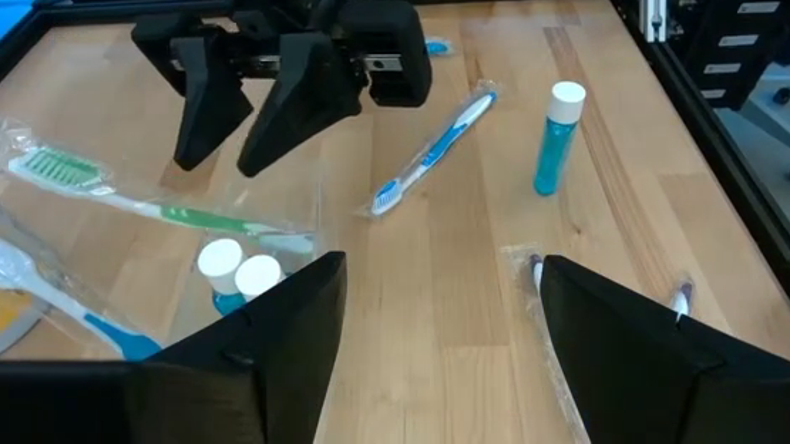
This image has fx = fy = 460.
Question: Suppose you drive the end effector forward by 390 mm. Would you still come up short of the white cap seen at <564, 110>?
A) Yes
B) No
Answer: B)

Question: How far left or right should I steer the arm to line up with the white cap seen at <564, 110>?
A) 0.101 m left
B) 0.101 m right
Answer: B)

